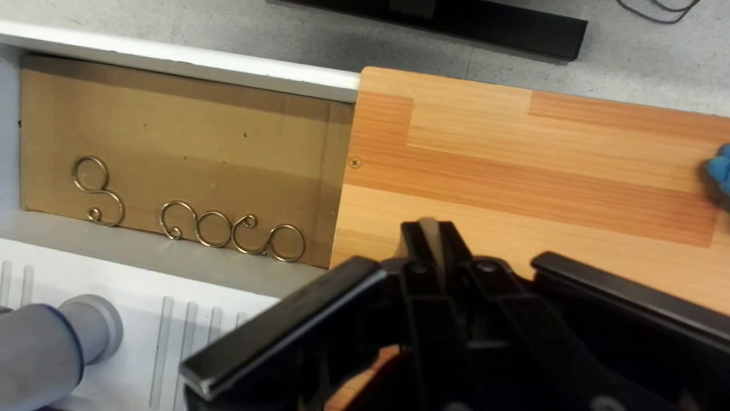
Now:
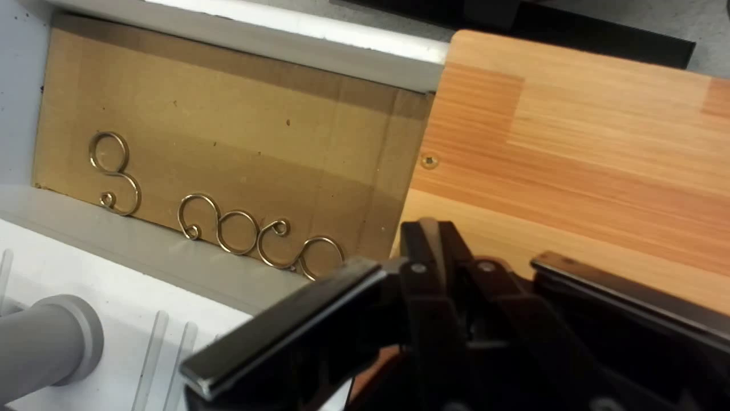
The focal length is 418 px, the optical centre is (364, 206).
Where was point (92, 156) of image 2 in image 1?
[75, 178]
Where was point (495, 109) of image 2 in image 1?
[396, 122]
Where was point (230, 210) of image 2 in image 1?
[205, 212]
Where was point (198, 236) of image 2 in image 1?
[180, 236]
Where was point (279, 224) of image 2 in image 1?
[248, 218]
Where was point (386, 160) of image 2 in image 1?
[328, 158]
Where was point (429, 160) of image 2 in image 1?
[354, 162]
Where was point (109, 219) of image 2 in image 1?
[99, 230]
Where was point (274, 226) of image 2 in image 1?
[244, 221]
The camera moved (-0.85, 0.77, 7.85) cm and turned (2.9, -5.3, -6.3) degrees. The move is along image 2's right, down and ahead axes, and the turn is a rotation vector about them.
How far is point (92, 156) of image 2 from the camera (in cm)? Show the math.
Same point in image 1: (75, 178)
Lens distortion: small
Corrected for the turn = (75, 178) rotated by (-2.9, 5.3, 6.3) degrees = (133, 173)
Disparity in x = 133 - 92 = 41 px
Pixels from centre = 133 - 364 = -231 px
Depth = (focal length * move right - pixels from centre * move ahead) / disparity = (418 * (-0.85) - (-231) * 7.85) / 41 = (-355.3 - (-1813.35)) / 41 = 1458.05 / 41 = 35.6 cm
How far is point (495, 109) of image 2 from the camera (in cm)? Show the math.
Same point in image 1: (396, 122)
Lens distortion: small
Corrected for the turn = (396, 122) rotated by (-2.9, 5.3, 6.3) degrees = (443, 149)
Disparity in x = 443 - 495 = -52 px
Pixels from centre = 443 - 364 = 79 px
Depth = (focal length * move right - pixels from centre * move ahead) / disparity = (418 * (-0.85) - 79 * 7.85) / (-52) = (-355.3 - 620.15) / (-52) = -975.45 / (-52) = 18.8 cm
